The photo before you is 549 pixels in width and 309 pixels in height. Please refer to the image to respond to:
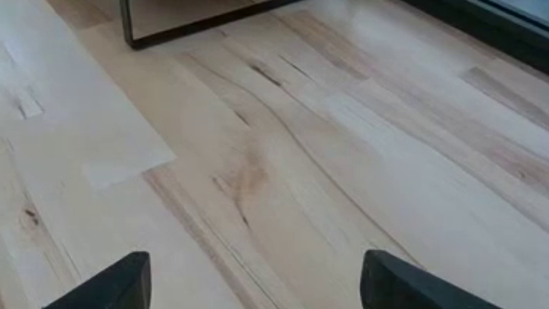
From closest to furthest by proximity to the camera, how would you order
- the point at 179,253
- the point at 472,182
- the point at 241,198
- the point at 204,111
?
the point at 179,253, the point at 241,198, the point at 472,182, the point at 204,111

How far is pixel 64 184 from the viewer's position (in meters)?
0.215

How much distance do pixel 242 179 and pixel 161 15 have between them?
0.549 feet

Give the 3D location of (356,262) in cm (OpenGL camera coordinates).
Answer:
(3.3, -4.4, -19.9)

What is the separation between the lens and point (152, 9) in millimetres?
343

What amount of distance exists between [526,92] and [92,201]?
0.253 metres

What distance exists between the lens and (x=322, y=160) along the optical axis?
0.243 metres

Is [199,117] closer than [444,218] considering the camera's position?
No

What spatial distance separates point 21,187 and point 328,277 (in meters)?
0.145

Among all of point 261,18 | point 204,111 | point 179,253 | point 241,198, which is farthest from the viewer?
point 261,18

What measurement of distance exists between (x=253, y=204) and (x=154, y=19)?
18.0 cm

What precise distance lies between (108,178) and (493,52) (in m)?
0.258

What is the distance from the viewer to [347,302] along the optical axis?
0.184 meters

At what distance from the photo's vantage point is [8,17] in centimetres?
32.8

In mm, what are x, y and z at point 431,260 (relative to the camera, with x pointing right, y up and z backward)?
(63, -44, -203)

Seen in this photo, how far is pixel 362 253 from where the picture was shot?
0.663 feet

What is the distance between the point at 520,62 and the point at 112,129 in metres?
0.255

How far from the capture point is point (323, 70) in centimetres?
30.4

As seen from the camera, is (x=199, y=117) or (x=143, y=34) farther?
(x=143, y=34)

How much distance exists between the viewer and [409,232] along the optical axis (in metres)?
0.213

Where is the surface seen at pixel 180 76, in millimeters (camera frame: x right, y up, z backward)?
(-57, 47, -289)

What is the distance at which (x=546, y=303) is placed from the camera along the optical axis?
0.193m

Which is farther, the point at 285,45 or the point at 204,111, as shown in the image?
the point at 285,45
